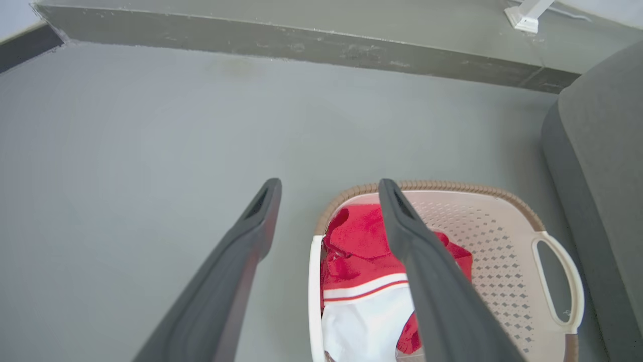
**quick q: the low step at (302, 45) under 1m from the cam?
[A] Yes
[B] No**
A

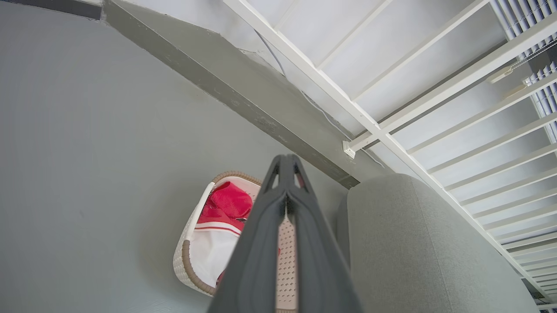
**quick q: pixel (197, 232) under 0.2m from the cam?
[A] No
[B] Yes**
A

